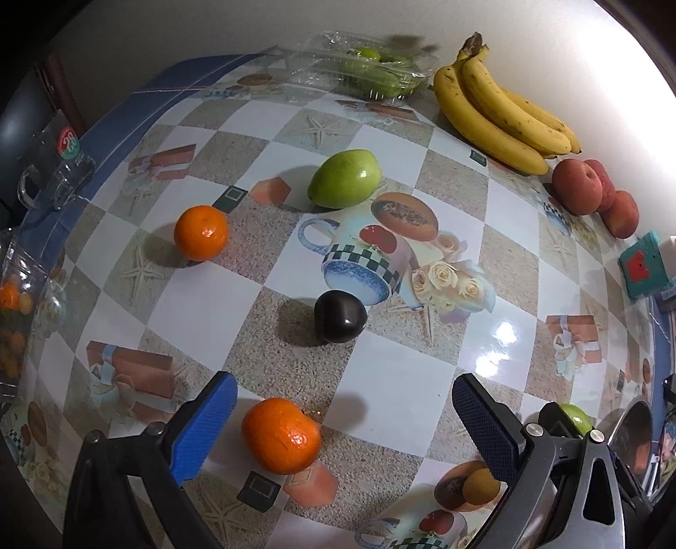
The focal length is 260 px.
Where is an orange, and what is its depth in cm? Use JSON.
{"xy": [280, 434], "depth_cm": 9.9}
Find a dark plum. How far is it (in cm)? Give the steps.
Location: (340, 316)
Edge pixels: (314, 317), (367, 315)
Apparent span = sqrt((367 - 314)**2 + (317 - 315)**2) = 53 px
Real span ~ 3.0 cm
Depth = focal length * real span / apparent span = 260 * 3.0 / 53 = 14.7 cm
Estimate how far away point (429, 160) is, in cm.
20.9
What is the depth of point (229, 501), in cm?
11.1
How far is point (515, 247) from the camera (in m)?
0.189
